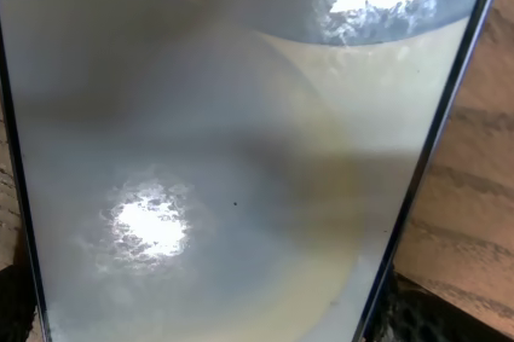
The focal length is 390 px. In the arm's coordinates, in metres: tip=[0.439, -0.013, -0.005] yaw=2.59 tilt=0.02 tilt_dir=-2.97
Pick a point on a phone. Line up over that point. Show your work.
Phone: pixel (230, 63)
Going straight down, the gripper lands at: (201, 288)
Gap right in the picture ≈ 0.005 m
Gap up in the picture ≈ 0.055 m
Picture right, in the arm's axes = (cos(yaw), sin(yaw)) = (cos(2.59), sin(2.59)) = (-0.852, 0.524)
Picture up, in the arm's axes = (-sin(yaw), cos(yaw)) = (-0.524, -0.852)
Move = gap right × picture right + gap up × picture up = 0.005 × (-0.852, 0.524) + 0.055 × (-0.524, -0.852) = (-0.033, -0.044) m
New position = tip + move = (0.439, -0.013) + (-0.033, -0.044) = (0.406, -0.057) m
Length of the move = √((-0.033)² + (-0.044)²) = 0.055 m
Lined up already (within 0.02 m)? 0.055 ≥ 0.02, so no
